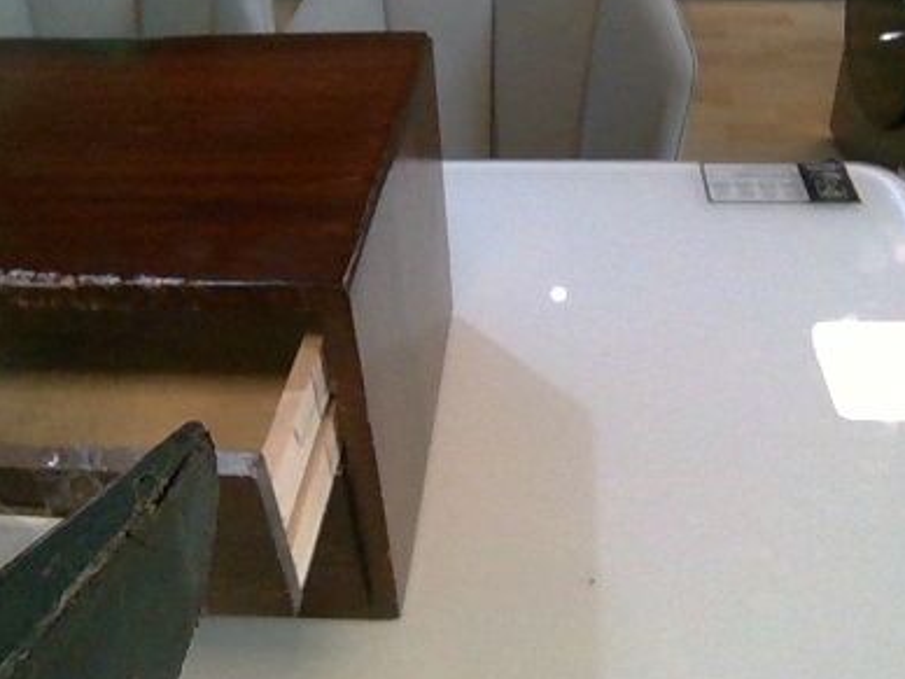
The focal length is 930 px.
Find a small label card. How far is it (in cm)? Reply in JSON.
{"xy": [810, 183], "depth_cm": 84.6}
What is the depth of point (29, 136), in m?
0.456
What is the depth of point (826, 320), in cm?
68.2
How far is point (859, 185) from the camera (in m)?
0.842
